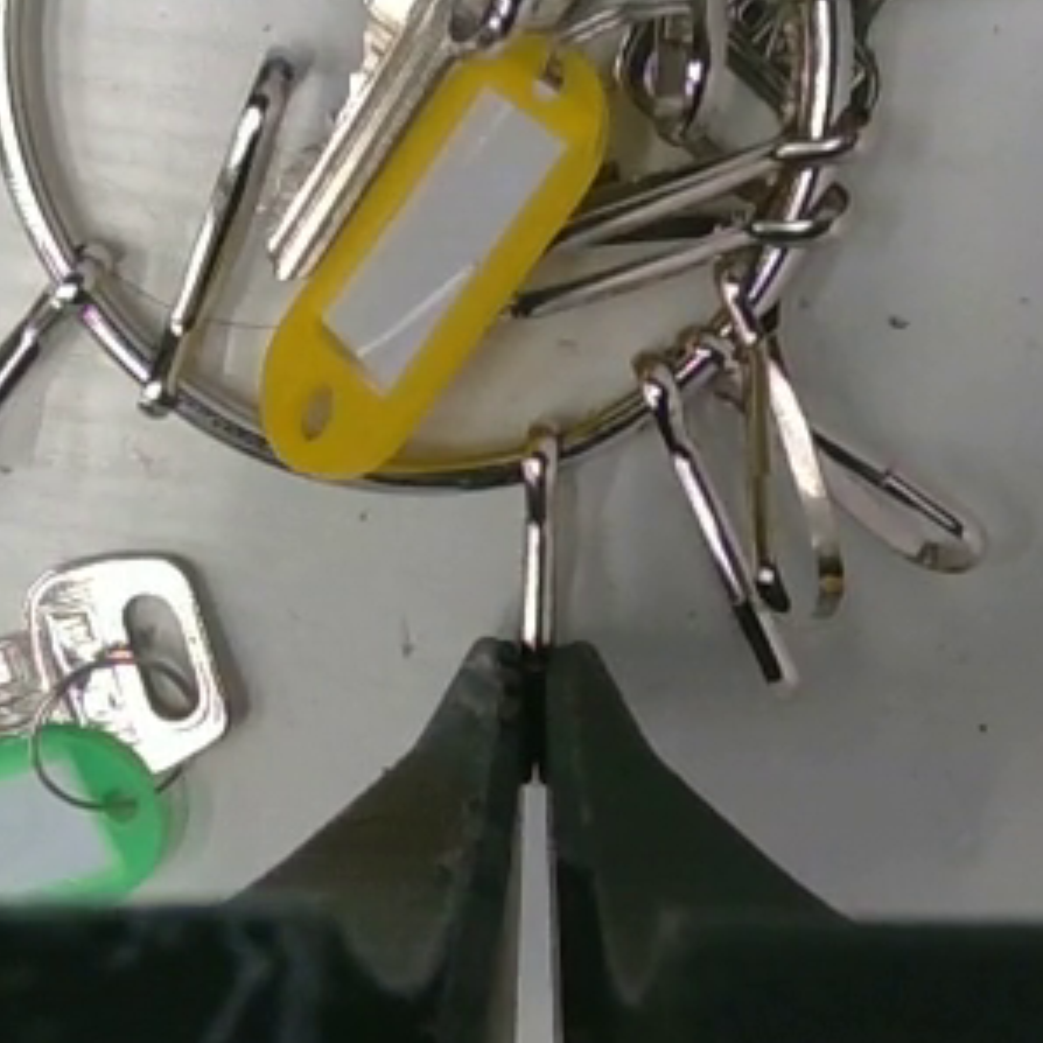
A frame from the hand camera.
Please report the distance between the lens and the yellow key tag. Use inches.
4.9in
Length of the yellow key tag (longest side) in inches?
1.9in
